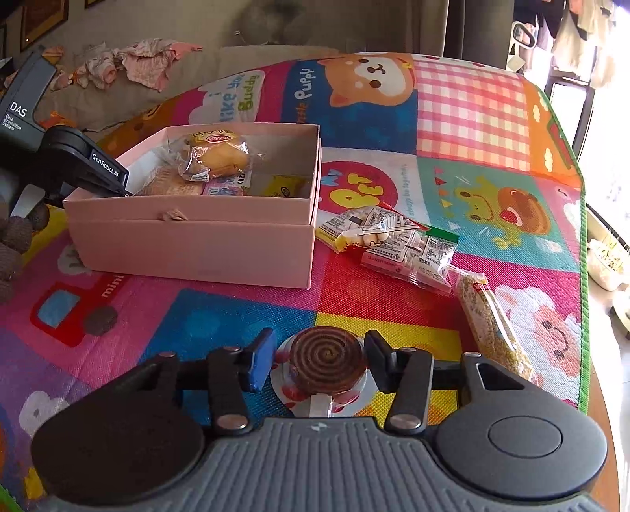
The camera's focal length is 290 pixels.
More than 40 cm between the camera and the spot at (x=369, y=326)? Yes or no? No
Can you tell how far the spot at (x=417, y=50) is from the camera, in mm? 633 mm
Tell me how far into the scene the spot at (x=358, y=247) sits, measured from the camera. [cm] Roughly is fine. 22 cm
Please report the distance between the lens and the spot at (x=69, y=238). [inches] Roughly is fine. 9 in
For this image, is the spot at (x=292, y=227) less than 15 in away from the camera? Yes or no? Yes
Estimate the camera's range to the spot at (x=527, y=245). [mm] 272 mm
